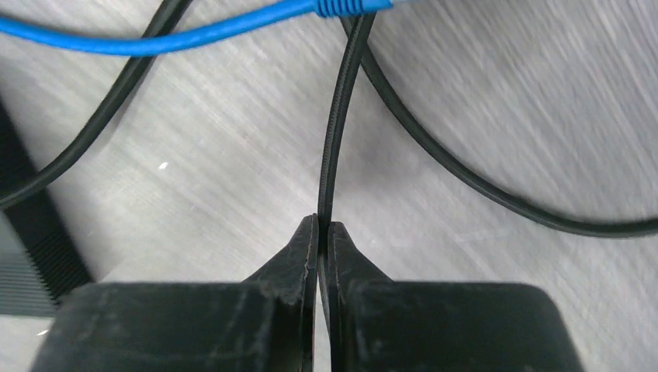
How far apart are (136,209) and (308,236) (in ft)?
0.401

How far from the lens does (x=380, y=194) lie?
0.170m

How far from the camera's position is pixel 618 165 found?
154 mm

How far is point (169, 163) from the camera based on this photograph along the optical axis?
0.552 feet

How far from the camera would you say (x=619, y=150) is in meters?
0.150

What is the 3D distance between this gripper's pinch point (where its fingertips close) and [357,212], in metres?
0.032

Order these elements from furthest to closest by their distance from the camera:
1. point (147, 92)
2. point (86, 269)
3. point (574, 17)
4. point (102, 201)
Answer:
1. point (86, 269)
2. point (102, 201)
3. point (147, 92)
4. point (574, 17)

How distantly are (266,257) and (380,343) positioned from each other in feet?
0.575

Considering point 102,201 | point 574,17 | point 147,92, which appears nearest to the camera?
point 574,17

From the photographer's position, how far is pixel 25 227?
168mm

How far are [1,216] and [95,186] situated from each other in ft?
0.129

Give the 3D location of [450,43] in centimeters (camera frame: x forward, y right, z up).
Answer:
(13.1, 4.7, 5.7)

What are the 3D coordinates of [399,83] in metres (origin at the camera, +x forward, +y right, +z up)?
(0.141, 0.029, 0.044)

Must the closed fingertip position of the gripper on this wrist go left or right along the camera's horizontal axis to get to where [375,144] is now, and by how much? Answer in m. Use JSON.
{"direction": "right", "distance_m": 0.024}

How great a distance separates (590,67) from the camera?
0.434ft

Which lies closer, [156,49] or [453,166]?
[156,49]

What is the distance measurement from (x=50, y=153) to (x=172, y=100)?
0.253 ft

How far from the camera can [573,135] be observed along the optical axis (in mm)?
148

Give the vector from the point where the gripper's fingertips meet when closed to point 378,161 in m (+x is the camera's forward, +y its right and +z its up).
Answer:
(0.011, 0.026, 0.029)

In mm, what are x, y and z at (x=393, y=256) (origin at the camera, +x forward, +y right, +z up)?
(191, 35, -39)

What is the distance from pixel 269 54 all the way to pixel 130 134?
0.080 m

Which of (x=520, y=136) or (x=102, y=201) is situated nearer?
(x=520, y=136)

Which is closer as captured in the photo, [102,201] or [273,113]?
[273,113]

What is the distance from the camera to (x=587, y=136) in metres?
0.148

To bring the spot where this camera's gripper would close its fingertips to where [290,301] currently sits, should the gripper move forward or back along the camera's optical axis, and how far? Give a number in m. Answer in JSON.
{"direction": "back", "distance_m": 0.107}

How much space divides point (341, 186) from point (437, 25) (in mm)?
82

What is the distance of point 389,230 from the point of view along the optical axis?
0.182 metres
